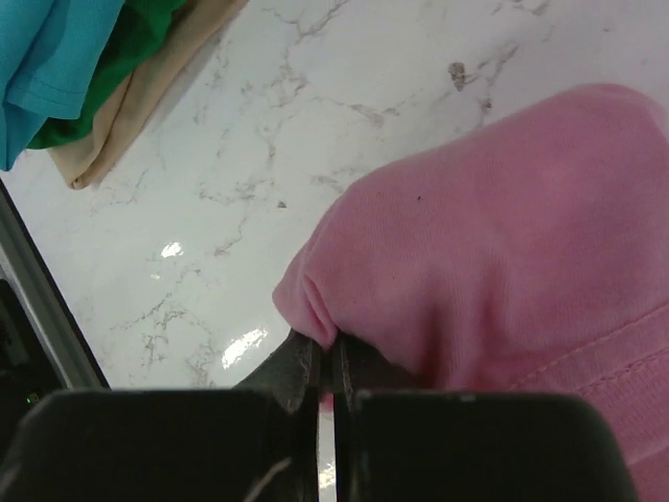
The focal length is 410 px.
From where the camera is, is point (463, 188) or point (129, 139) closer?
point (463, 188)

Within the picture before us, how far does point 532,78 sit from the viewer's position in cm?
14.1

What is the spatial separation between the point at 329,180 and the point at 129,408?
156mm

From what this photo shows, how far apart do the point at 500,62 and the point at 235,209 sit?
5.27 inches

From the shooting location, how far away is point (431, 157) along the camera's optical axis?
118 millimetres

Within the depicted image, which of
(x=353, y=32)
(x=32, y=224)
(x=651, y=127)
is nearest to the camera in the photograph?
(x=651, y=127)

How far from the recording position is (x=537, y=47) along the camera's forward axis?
13.9 cm

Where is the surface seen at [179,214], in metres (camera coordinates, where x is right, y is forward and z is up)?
(-0.085, 0.226, 0.020)

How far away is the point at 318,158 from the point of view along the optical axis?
18.3cm

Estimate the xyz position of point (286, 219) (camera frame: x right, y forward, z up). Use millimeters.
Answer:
(-22, 194, 16)

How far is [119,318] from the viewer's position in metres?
0.261

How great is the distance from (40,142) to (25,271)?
11.7 centimetres

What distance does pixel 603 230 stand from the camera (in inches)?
4.45

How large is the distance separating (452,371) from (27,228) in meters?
0.319

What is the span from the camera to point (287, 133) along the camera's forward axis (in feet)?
0.617

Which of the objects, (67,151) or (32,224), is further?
(32,224)

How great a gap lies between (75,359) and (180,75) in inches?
8.68

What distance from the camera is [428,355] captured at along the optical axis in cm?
11.5

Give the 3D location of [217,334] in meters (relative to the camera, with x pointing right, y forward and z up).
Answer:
(-0.063, 0.223, -0.045)

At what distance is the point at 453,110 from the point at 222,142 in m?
0.114

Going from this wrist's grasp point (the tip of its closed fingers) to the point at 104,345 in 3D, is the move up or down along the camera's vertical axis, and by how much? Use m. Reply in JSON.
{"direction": "down", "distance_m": 0.042}

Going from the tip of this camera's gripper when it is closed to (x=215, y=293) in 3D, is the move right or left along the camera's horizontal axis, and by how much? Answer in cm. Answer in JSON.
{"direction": "left", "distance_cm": 6.1}

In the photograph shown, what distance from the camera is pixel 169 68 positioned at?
0.206m

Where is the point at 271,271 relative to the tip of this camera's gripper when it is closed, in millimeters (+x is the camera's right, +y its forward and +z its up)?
(-28, 53, 11)

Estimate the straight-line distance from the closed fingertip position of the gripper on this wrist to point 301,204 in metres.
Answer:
0.060

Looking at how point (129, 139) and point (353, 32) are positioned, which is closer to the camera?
point (353, 32)

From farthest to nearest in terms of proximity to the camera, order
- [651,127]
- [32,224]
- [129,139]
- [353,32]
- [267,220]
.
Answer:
[32,224] > [129,139] > [267,220] > [353,32] > [651,127]
